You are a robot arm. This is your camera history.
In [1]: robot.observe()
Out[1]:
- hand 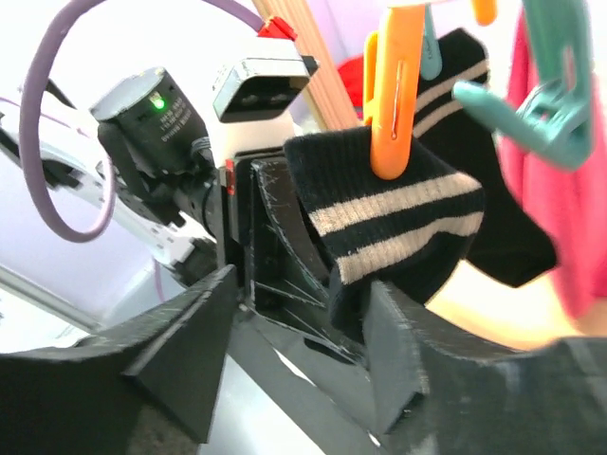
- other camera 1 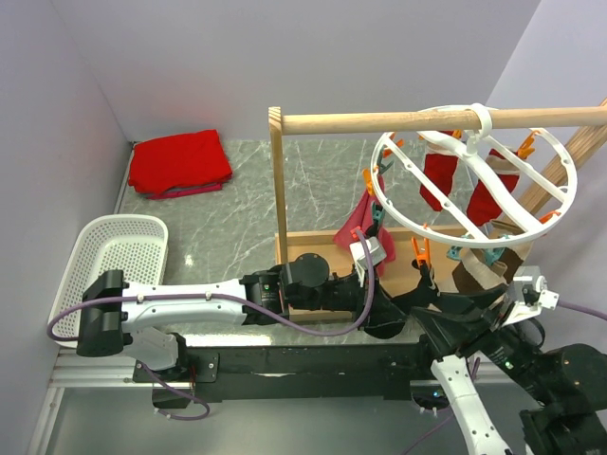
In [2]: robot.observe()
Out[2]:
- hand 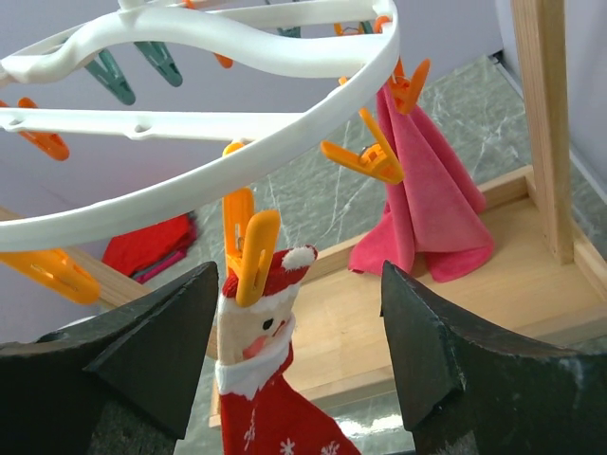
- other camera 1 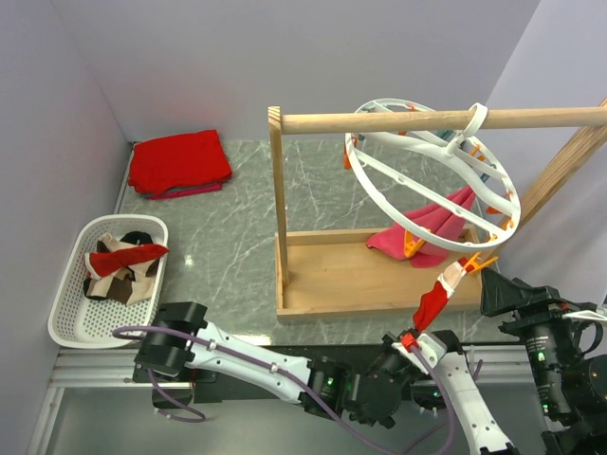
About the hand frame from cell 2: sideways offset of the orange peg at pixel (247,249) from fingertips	left: 2.2 cm
